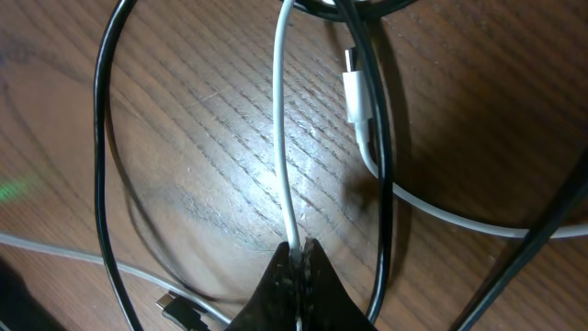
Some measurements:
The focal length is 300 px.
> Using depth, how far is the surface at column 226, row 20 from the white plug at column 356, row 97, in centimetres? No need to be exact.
6
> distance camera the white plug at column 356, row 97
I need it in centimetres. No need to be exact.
10
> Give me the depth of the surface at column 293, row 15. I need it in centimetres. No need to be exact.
10
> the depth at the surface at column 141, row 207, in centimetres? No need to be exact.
16
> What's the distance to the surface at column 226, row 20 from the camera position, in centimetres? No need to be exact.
11
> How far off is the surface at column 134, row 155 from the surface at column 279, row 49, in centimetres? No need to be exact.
9
